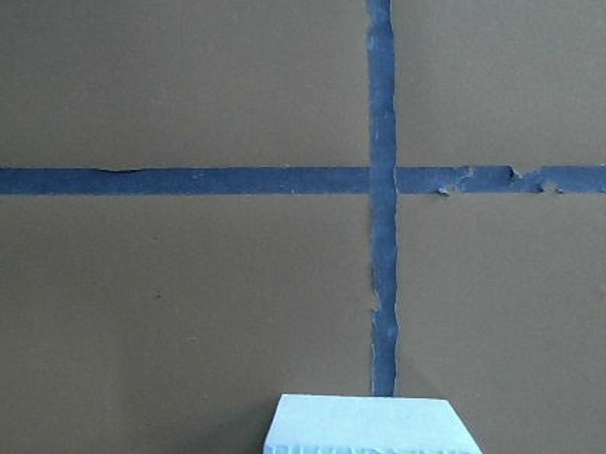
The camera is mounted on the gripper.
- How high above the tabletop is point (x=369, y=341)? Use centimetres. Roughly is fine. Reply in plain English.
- Its height is 0 cm.
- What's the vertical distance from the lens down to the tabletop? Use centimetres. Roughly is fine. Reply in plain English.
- The camera is at 24 cm.
